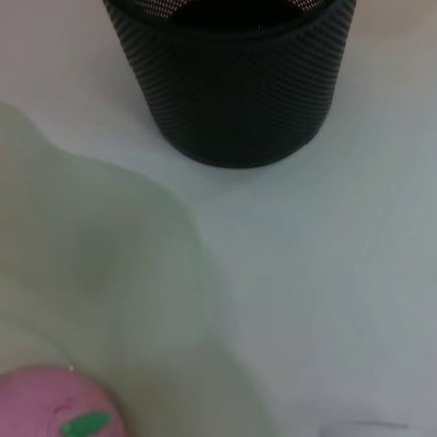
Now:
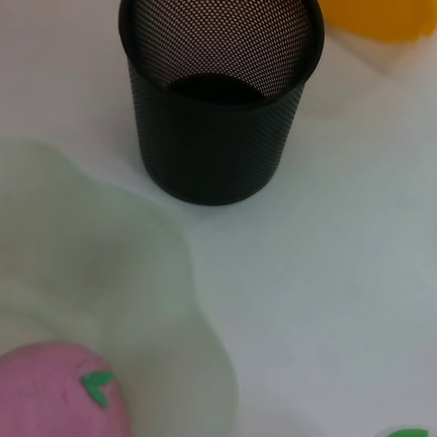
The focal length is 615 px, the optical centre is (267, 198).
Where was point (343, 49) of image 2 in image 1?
out of view
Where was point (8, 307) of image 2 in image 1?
out of view
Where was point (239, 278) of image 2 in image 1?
[283, 262]
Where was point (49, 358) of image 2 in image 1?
[18, 400]
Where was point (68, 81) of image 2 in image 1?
[52, 15]
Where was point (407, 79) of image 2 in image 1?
out of view
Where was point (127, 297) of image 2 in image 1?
[134, 300]
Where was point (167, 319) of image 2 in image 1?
[181, 333]
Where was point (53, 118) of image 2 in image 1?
[36, 65]
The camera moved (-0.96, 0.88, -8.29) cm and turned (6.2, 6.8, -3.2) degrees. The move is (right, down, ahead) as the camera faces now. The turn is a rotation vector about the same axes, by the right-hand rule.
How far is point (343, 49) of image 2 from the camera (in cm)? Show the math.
Same point in image 1: out of view, so can't triangulate
Estimated depth ≈ 37.8 cm
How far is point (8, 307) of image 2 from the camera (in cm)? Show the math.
Same point in image 1: out of view, so can't triangulate
Estimated depth ≈ 29.7 cm
